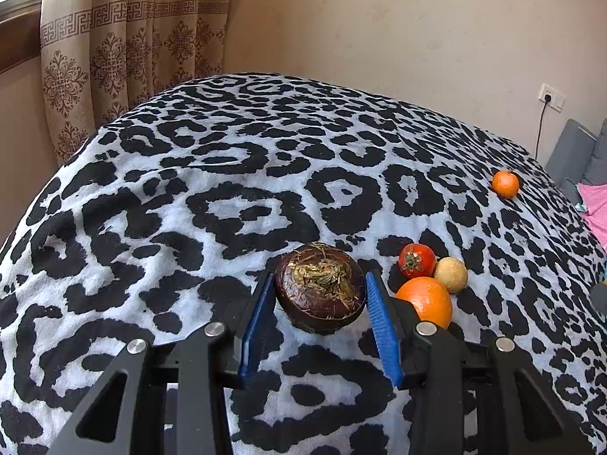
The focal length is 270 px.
- Which side should I shove the tomato at (x=416, y=258) from, left or right, so it slides out of the frame across the more distant side edge?
- Right.
- Suppose the lens is sharp at the distance of the tomato at (x=416, y=258). Is the small orange at (x=504, y=182) blurry from being in front of the focus or behind the focus?
- Behind the focus.
- If the tomato at (x=416, y=258) were moved slightly rightward in the frame, would it get farther from the dark brown fruit at (x=319, y=283) in the image?
- Yes.
- Which way should a virtual pan shift the view, right or left, so that the small orange at (x=504, y=182) drifts toward the edge?
- Left.
- To widen the gap between the dark brown fruit at (x=319, y=283) and the small orange at (x=504, y=182) by moving only the small orange at (x=504, y=182), should it be shoved left or right in the image?
- Right.
